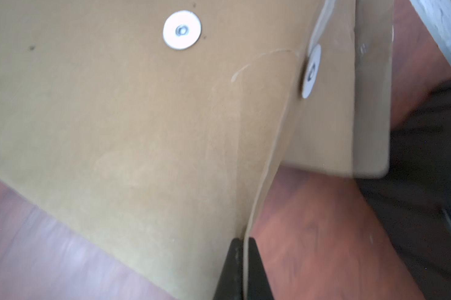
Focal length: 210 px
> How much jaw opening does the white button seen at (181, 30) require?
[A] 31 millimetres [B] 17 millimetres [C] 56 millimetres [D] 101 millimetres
A
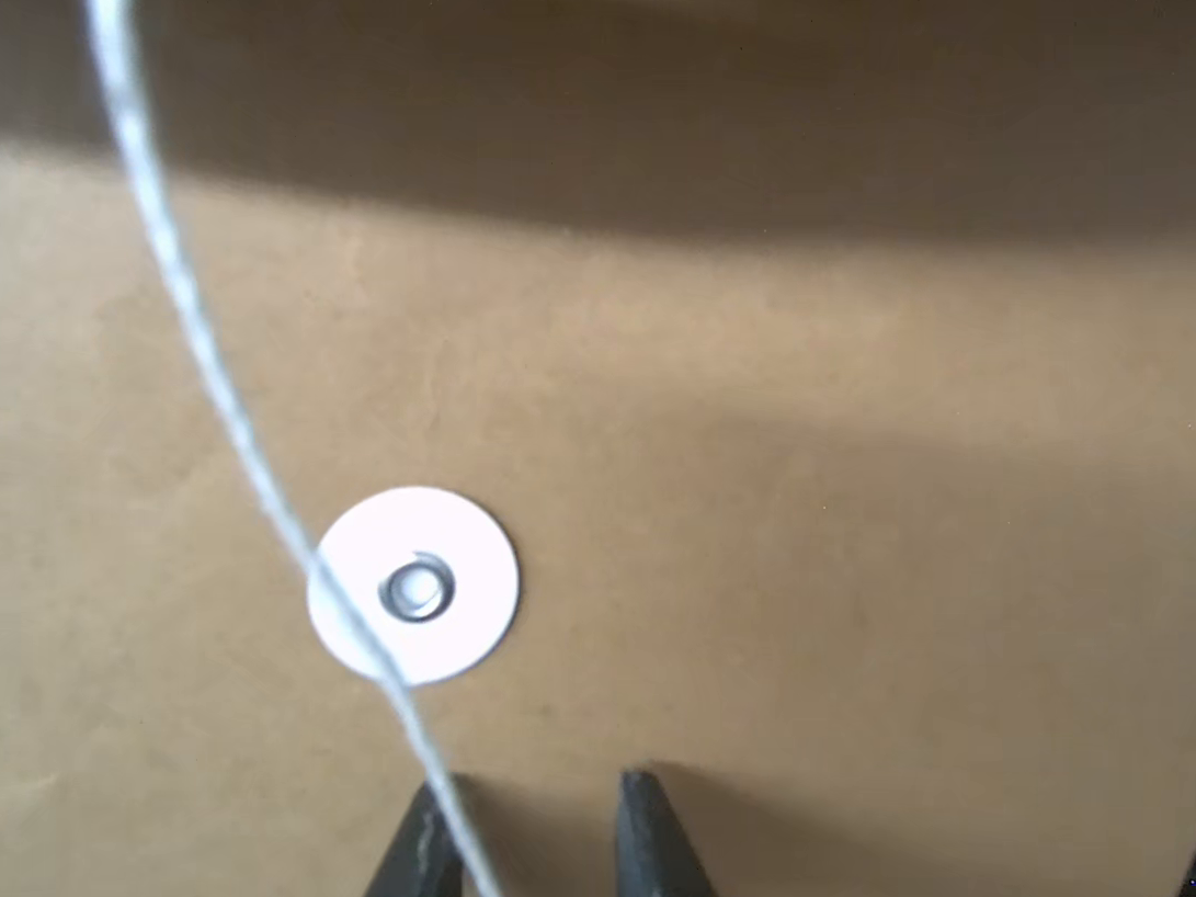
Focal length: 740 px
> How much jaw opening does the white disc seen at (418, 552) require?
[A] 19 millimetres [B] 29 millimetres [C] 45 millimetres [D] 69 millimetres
A
